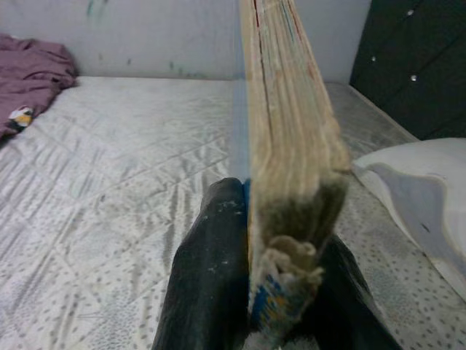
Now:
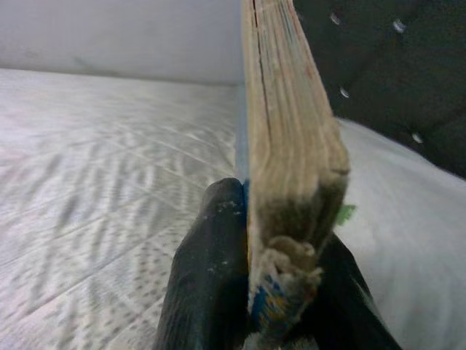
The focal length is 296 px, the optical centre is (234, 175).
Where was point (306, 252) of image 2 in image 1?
on the gripper
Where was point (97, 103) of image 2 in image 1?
[204, 113]
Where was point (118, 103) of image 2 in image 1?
[223, 113]
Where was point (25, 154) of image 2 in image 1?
[174, 177]
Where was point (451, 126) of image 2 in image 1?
out of view
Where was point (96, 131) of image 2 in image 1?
[221, 148]
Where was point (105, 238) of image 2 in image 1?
hidden
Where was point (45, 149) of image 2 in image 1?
[187, 170]
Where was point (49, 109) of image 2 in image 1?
[167, 122]
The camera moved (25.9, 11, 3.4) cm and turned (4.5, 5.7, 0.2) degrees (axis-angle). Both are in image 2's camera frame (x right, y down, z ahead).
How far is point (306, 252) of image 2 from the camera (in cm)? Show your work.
Same point in image 1: it moves with the camera, so can't triangulate
Depth ~ 6.1 cm
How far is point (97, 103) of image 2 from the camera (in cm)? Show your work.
Same point in image 1: (204, 113)
Lens distortion: small
With the camera's turn undone = (204, 113) rotated by (-4.5, -5.7, -0.2) degrees = (174, 136)
Disparity in x = 174 - 97 = 77 px
Pixels from centre = 174 - 234 = -60 px
Depth = (focal length * move right - pixels from centre * move ahead) / disparity = (296 * 25.9 - (-60) * 3.4) / 77 = (7666.4 - (-204)) / 77 = 7870.4 / 77 = 102.2 cm
